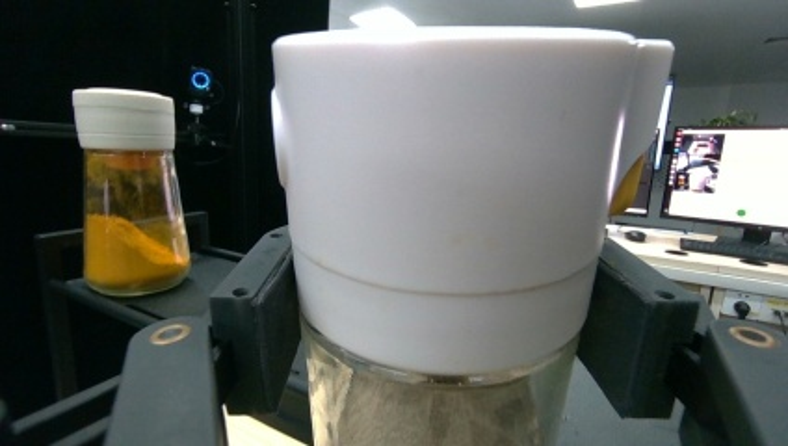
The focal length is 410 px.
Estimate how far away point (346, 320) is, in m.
0.07
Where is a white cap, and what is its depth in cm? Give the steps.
Location: (123, 118)
Edges: (123, 90), (123, 147)
Span in the image = 147 − 90 = 57 px
Real span ≈ 3.1 cm
Depth = focal length × real span / span in the image = 410 × 3.1 / 57 = 22.3 cm
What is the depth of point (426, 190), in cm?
5.8
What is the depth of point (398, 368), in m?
0.07
